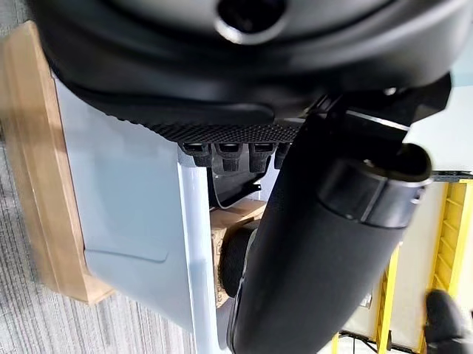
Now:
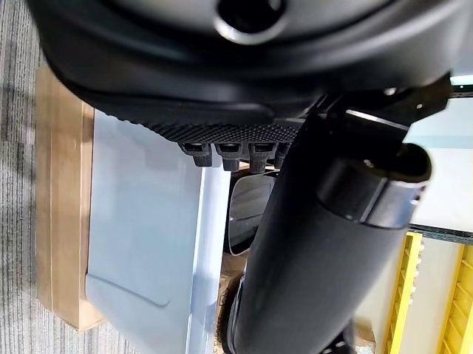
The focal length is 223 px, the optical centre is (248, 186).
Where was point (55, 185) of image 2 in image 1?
[32, 170]
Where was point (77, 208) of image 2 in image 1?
[60, 188]
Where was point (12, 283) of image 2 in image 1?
[13, 273]
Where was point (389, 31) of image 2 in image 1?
on the gripper
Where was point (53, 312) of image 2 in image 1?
[60, 292]
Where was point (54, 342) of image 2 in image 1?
[69, 322]
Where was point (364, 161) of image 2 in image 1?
on the gripper
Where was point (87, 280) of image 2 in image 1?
[87, 255]
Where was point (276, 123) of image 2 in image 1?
on the gripper
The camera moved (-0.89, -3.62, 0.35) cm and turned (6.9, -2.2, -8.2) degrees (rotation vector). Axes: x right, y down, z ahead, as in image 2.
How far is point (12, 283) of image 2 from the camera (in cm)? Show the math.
Match in image 1: (13, 273)
Lens distortion: too large to triangulate
Depth ≈ 45.7 cm
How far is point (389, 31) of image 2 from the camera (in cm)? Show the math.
Match in image 1: it moves with the camera, so can't triangulate
Depth ≈ 4.1 cm
